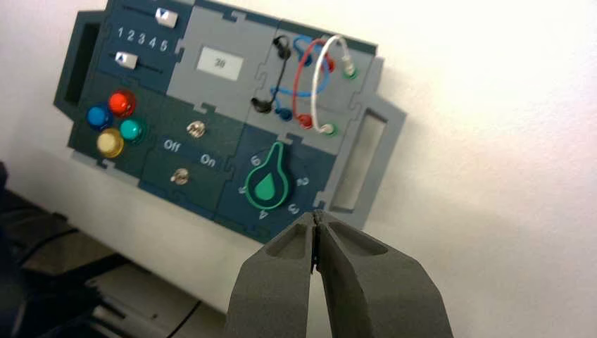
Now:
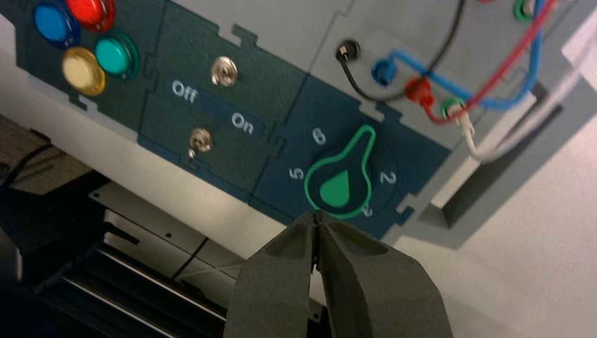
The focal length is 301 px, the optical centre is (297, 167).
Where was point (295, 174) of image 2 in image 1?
[243, 191]
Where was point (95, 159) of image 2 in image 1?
[101, 229]
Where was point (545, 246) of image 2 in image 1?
[451, 242]
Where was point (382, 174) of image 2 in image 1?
[299, 180]
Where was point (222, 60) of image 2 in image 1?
[195, 122]
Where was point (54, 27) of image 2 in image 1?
[98, 118]
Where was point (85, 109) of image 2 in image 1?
[105, 168]
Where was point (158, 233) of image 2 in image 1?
[145, 314]
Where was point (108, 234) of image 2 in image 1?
[99, 309]
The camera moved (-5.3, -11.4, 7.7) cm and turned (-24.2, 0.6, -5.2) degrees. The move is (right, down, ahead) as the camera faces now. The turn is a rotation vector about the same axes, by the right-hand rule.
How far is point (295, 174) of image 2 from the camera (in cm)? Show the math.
In image 1: (243, 191)
Lens distortion: small
With the camera's turn undone = (243, 191) rotated by (24.2, -0.6, 5.2) degrees = (240, 54)
Disparity in y = 54 − 174 = -120 px
Pixels from centre = 54 − 167 = -113 px
Depth = (focal length × move down − pixels from centre × move ahead) / disparity = (301 × (-11.4) − (-113) × 7.7) / (-120) = (-3431.4 − (-870.1)) / (-120) = -2561.3 / (-120) = 21.3 cm
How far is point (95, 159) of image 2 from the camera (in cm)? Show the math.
In image 1: (101, 229)
Lens distortion: small
With the camera's turn undone = (101, 229) rotated by (24.2, -0.6, 5.2) degrees = (94, 81)
Disparity in y = 81 − 159 = -78 px
Pixels from centre = 81 − 167 = -86 px
Depth = (focal length × move down − pixels from centre × move ahead) / disparity = (301 × (-11.4) − (-86) × 7.7) / (-78) = (-3431.4 − (-662.2)) / (-78) = -2769.2 / (-78) = 35.5 cm
